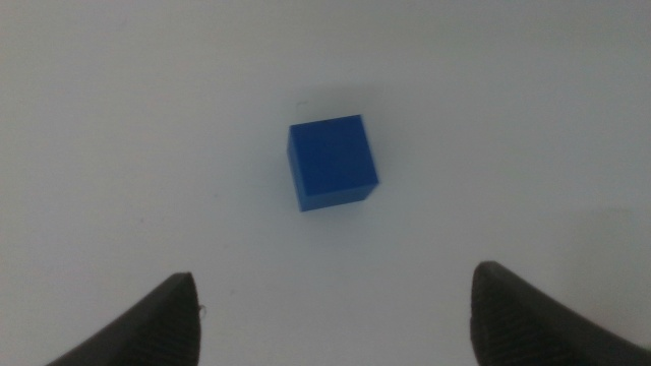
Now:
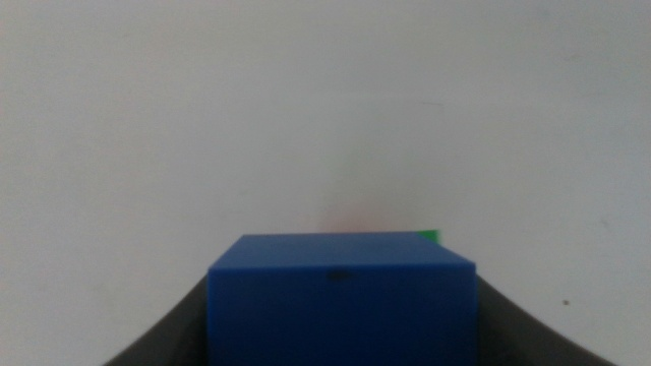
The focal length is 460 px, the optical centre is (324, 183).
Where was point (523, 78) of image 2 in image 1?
out of view
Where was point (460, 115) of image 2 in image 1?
[644, 219]
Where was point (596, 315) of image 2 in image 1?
out of view
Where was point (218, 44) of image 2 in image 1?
[446, 178]
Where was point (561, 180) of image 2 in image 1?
out of view
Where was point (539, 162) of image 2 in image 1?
out of view
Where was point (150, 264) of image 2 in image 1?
out of view
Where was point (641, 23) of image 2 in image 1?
out of view
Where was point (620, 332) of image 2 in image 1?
out of view
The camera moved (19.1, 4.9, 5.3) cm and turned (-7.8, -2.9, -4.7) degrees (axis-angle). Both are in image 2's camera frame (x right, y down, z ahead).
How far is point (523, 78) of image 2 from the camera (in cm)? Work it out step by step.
Match in image 1: out of view, so can't triangulate
Depth by eye ~ 33.2 cm
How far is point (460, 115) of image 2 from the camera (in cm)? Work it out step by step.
Match in image 1: (644, 219)
Lens distortion: small
Corrected for the turn = (644, 219) rotated by (7.8, 2.9, 4.7) degrees = (676, 184)
Shift in x = 676 - 460 = 216 px
Pixels from centre = 676 - 324 = 352 px
Depth = (focal length * move right - pixels from centre * move ahead) / shift = (460 * 19.1 - 352 * 5.3) / 216 = (8786 - 1865.6) / 216 = 6920.4 / 216 = 32.0 cm
